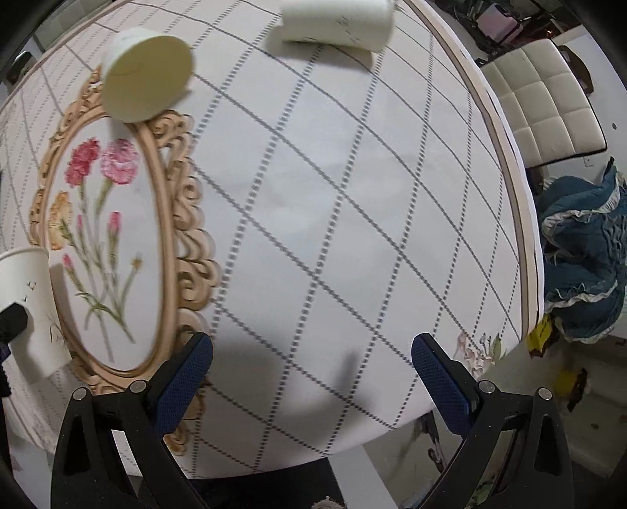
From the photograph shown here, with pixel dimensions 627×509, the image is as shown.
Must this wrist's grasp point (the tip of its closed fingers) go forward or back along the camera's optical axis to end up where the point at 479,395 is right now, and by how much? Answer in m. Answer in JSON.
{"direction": "back", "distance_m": 0.069}

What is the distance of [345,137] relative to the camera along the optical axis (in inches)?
6.33

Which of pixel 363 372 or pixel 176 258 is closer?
pixel 176 258

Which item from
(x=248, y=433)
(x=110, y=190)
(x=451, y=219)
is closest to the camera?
(x=110, y=190)

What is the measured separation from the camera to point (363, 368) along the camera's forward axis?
0.172 metres

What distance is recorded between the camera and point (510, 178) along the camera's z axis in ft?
0.642

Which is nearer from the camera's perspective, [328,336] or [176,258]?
[176,258]

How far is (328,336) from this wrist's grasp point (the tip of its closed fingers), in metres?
0.041

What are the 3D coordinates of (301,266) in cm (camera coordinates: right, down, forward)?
(-0.7, 0.1, 16.0)

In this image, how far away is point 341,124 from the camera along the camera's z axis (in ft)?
0.524

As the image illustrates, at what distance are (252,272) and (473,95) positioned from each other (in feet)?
1.032

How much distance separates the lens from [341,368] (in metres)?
0.169

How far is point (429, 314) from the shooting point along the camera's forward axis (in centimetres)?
18.0

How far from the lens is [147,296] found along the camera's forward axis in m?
0.142

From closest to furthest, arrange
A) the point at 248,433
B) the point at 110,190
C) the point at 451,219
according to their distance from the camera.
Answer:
the point at 110,190 < the point at 248,433 < the point at 451,219

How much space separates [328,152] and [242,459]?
26.5 cm

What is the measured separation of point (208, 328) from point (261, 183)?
0.104 meters

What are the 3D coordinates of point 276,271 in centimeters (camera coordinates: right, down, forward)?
(-2.3, 0.4, 15.7)

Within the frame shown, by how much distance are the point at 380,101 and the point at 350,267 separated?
0.472 feet

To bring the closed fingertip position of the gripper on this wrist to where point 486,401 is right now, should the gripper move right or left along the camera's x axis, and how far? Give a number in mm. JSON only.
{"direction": "right", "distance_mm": 58}

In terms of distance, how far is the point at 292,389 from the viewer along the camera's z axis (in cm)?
16.3

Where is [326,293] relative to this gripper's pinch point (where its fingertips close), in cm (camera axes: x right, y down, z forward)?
(0.9, -1.8, 3.5)

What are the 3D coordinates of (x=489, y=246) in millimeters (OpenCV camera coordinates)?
(176, -20, 191)

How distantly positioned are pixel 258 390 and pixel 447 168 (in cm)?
24.0

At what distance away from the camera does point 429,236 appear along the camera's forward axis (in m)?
0.176

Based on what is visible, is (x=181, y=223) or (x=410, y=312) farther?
(x=410, y=312)

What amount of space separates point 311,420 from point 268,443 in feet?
0.145
